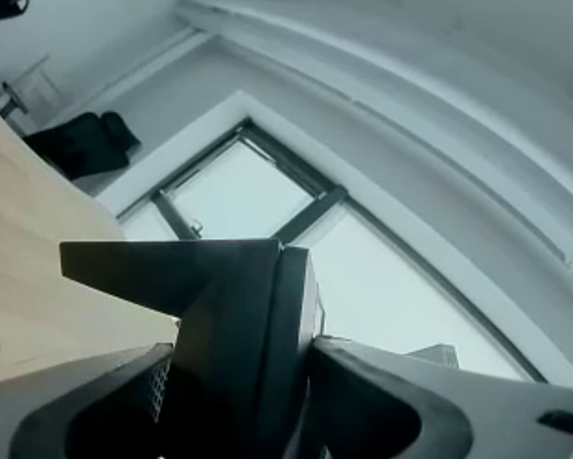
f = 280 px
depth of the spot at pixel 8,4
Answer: 0.826 m.
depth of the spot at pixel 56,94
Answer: 1.593 m.
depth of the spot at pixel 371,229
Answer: 1.664 m.
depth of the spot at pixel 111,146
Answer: 1.509 m.
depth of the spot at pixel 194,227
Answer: 1.773 m.
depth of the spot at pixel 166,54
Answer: 1.772 m.
